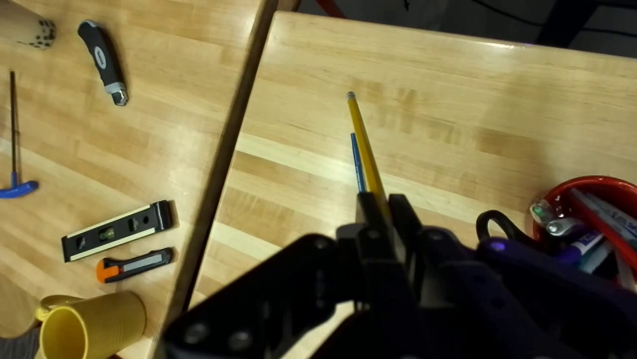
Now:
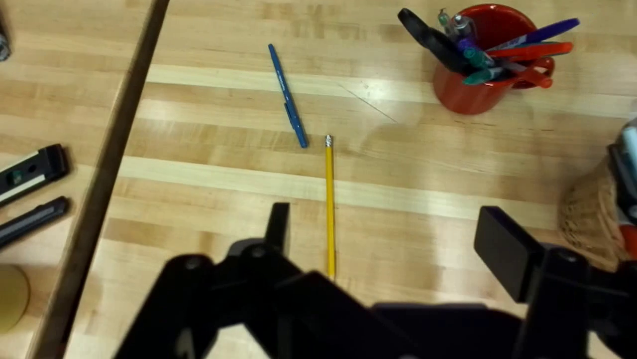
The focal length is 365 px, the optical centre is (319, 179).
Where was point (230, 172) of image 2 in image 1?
hidden
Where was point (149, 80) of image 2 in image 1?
[238, 148]
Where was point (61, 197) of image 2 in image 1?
[168, 248]
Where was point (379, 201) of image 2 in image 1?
hidden
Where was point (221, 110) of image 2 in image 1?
[298, 194]
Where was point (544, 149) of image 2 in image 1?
out of view
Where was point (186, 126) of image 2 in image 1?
[267, 204]
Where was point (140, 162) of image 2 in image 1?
[226, 229]
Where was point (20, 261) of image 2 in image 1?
[139, 291]
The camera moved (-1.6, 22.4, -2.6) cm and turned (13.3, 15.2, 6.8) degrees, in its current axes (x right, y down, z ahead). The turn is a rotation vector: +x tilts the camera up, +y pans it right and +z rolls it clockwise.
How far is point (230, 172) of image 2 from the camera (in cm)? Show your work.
In image 1: hidden, so can't triangulate
Depth ≈ 44.1 cm
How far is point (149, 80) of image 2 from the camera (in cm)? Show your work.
In image 1: (238, 148)
Lens distortion: small
With the camera's turn undone = (238, 148) rotated by (-13.3, -15.2, -6.8) degrees = (127, 252)
Shift in y = 252 - 80 = 172 px
Pixels from centre = 252 - 179 = 73 px
Depth = (focal length * move down - pixels from centre * move ahead) / shift = (365 * 22.4 - 73 * (-2.6)) / 172 = (8176 - (-189.8)) / 172 = 8365.8 / 172 = 48.6 cm
